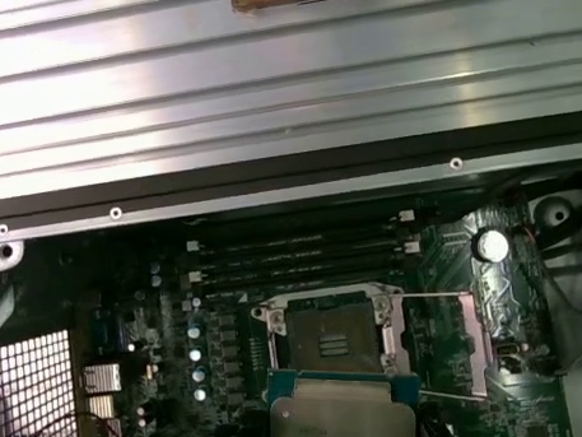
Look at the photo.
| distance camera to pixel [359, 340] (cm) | 33.7 |
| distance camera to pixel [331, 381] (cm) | 15.8 |
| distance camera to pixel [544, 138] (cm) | 19.7 |
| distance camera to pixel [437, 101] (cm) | 37.7 |
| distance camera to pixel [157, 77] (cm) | 38.8 |
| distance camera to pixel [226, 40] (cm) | 38.7 |
